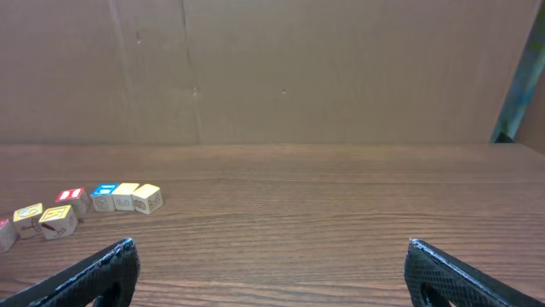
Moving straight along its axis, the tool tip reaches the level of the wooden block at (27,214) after 22.1 cm.
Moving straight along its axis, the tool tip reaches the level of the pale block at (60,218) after 21.4 cm.
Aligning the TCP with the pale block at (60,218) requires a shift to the left.
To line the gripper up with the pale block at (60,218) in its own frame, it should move 27.4 cm to the left and 15.5 cm down.
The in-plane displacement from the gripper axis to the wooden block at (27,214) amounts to 32.2 cm to the left and 15.3 cm down.
